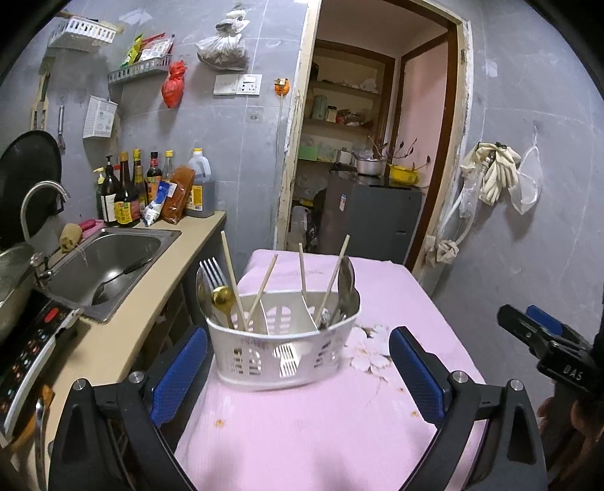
**distance from camera to the fork at [213, 270] in mm?**
about 264 mm

**distance from the pink floral tablecloth at [340, 427] to the fork at [213, 270] in mm?**
about 261 mm

**Point [290, 116] is how far from the camera in mm?**
about 722 mm

**The gold spoon at [223, 298] and point [127, 191]: which one is nearer to the camera?**
the gold spoon at [223, 298]

